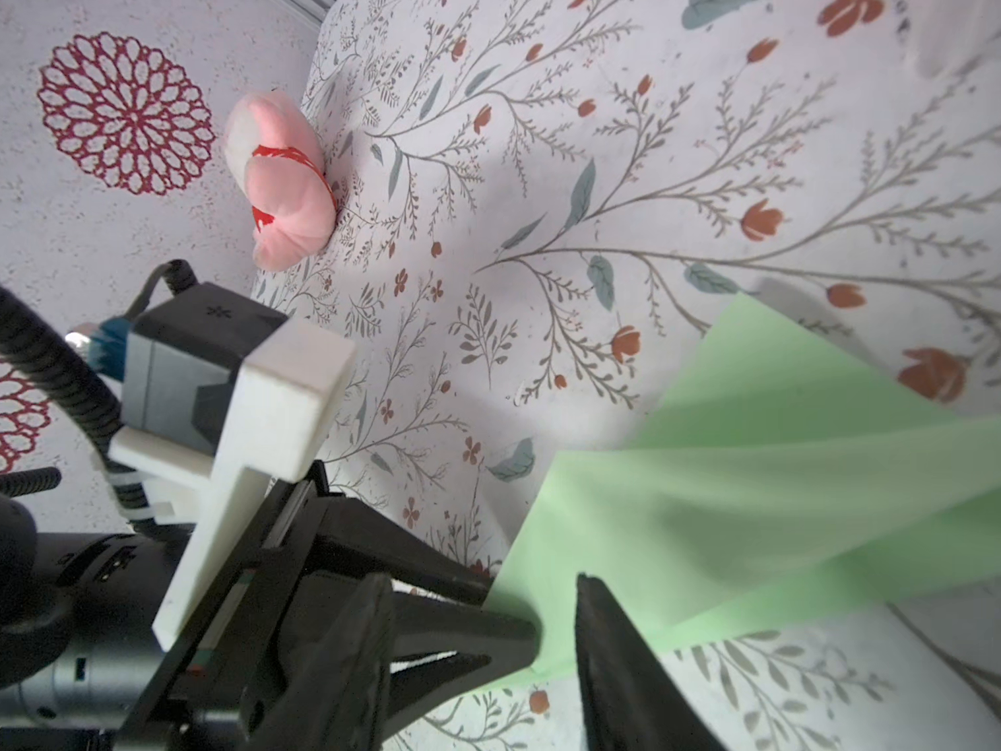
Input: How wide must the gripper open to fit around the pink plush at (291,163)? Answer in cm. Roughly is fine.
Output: Width-wise, the pink plush at (291,163) comes in at 7 cm.
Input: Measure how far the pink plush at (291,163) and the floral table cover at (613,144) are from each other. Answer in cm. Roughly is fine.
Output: Between the pink plush at (291,163) and the floral table cover at (613,144), the distance is 27 cm.
